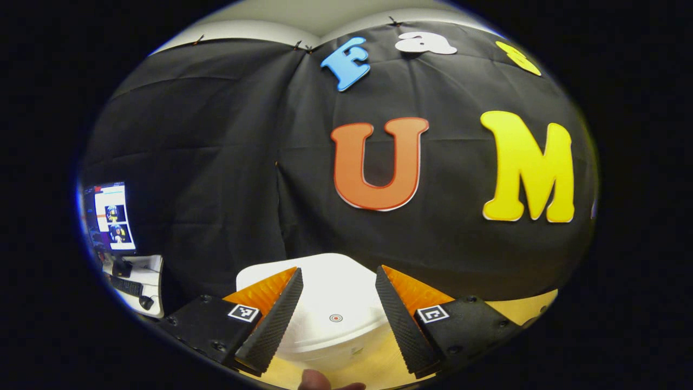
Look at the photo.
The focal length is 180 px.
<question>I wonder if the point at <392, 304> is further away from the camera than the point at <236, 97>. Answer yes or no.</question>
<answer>No</answer>
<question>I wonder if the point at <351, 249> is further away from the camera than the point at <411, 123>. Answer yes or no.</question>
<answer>Yes</answer>
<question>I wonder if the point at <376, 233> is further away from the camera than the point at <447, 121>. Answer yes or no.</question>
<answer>Yes</answer>
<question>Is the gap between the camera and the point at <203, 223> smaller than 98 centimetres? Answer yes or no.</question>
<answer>Yes</answer>
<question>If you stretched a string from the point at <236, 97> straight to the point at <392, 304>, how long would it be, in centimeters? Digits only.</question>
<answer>83.0</answer>
